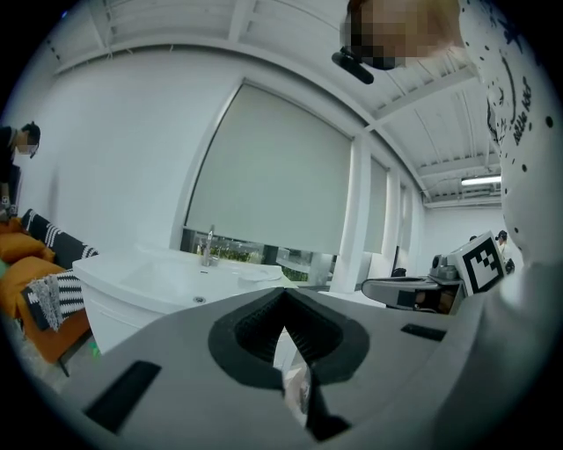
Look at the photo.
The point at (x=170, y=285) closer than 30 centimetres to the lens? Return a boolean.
False

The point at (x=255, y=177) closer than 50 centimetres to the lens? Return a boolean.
False

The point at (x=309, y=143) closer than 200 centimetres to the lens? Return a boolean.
True

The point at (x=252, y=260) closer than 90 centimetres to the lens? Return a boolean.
False

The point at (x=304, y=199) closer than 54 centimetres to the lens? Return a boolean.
False

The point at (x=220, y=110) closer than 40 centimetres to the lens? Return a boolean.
False

